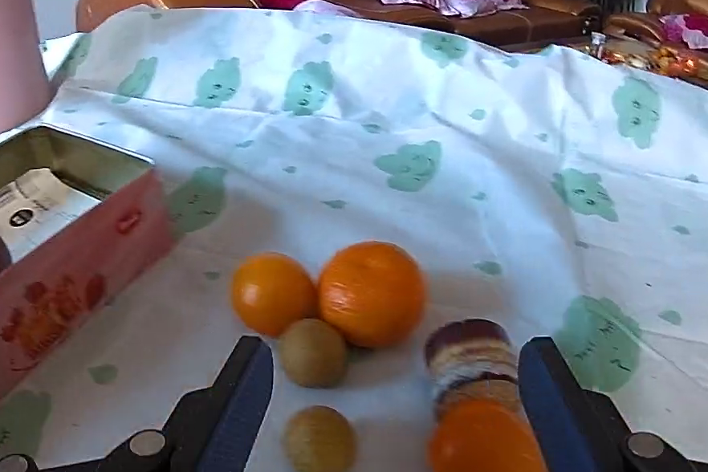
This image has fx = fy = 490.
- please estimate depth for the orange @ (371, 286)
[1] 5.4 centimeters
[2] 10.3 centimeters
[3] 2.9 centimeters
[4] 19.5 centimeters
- [4] 19.5 centimeters
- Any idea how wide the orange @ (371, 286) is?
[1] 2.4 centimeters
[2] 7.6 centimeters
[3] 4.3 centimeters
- [3] 4.3 centimeters
